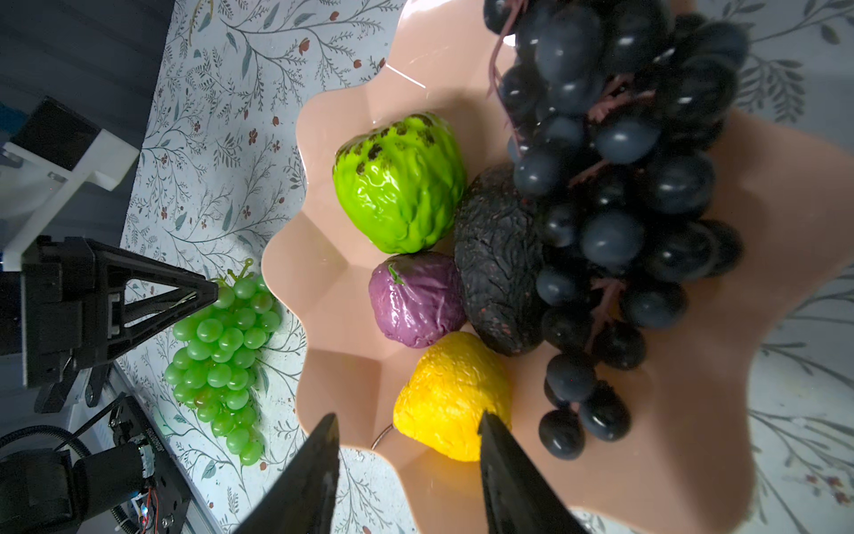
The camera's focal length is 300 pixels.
distance left right from fingers to the salmon-pink fruit bowl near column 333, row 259, in centimeters? Roughly is fine. -> 6 centimeters to the left
Determine whether the gripper is lined up with the bumpy lime-green fruit near column 400, row 185 to a tolerance of 4 centimeters. -> nope
fingertips to the small purple fruit near column 415, row 301, forward component along the gripper's axis only, in centimeters? Roughly is fine. -> 7 centimeters
The bumpy lime-green fruit near column 400, row 185 — how far ahead of the fingertips along the approach axis, in centimeters? Roughly is fine. -> 8 centimeters
Robot, is the yellow fruit near column 448, row 393 under 6 centimeters from your finger tips? -> yep
Horizontal and vertical move so the jaws point at the dark avocado, in centimeters? Roughly is fine. -> 4 centimeters to the right; 3 centimeters up
How much further along its pointing direction must the tool tip go to reach the level of the salmon-pink fruit bowl, in centimeters? Roughly is fine. -> 13 centimeters
